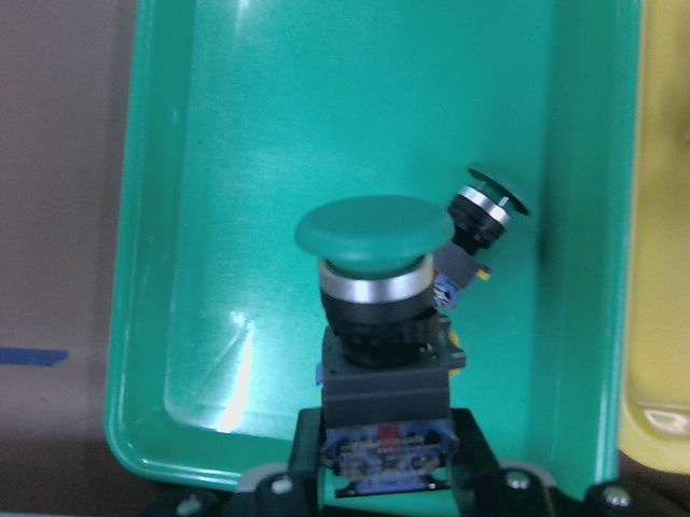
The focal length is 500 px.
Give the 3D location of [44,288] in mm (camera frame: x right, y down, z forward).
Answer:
(-174, 17, 288)

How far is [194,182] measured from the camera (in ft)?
0.913

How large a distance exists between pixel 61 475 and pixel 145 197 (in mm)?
168

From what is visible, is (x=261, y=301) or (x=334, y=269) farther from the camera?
(x=261, y=301)

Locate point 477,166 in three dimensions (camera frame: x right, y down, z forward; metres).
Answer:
(0.069, -0.049, 0.266)

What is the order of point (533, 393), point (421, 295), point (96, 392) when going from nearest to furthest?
point (421, 295)
point (533, 393)
point (96, 392)

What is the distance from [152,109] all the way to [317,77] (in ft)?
0.294

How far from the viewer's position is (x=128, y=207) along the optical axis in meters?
0.260

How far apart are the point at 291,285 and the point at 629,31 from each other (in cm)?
20.7

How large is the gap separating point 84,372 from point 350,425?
0.708ft

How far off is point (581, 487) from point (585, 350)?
64 mm

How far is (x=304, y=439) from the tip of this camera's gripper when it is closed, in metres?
0.037

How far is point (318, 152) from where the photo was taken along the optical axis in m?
0.274

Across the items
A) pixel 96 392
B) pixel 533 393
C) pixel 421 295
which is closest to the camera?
pixel 421 295

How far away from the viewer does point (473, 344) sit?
0.863 feet

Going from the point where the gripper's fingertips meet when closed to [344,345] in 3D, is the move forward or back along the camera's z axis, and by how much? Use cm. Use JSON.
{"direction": "back", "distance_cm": 2.5}

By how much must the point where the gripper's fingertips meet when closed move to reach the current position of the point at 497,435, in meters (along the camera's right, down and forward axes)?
(0.066, 0.034, 0.100)

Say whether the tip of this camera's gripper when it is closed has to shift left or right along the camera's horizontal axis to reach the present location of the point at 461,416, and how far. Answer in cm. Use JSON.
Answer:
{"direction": "right", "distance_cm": 2.1}

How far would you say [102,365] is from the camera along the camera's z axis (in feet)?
0.933

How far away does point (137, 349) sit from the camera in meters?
0.263

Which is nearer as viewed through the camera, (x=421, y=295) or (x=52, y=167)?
(x=421, y=295)

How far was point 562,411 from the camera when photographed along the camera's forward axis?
0.250 m

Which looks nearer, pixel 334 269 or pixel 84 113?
pixel 334 269

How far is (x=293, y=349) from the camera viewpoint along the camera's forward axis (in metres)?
0.272

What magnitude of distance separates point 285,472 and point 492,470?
4.8cm

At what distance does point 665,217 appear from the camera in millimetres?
260

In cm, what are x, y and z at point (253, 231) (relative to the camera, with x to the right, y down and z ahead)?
(-5.1, -1.5, 27.6)
